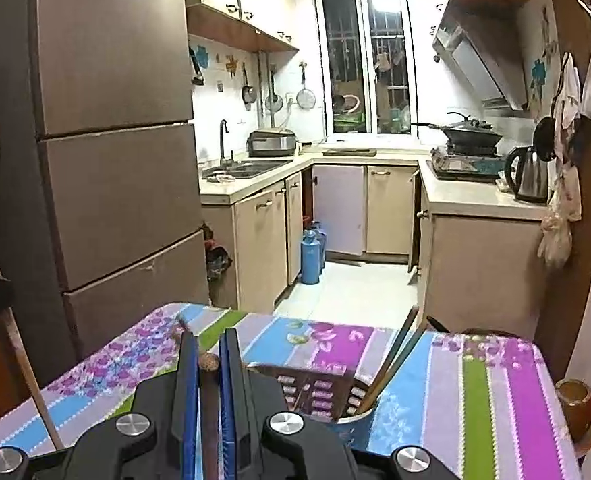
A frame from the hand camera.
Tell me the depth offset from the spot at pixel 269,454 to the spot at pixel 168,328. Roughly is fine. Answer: Estimated 69 cm.
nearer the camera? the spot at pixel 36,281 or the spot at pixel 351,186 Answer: The spot at pixel 36,281 is closest.
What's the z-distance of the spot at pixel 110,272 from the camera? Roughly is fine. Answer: Approximately 93 cm.
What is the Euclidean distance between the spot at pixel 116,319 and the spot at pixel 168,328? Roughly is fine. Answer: Approximately 28 cm.
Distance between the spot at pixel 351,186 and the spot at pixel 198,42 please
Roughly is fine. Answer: ~145 cm
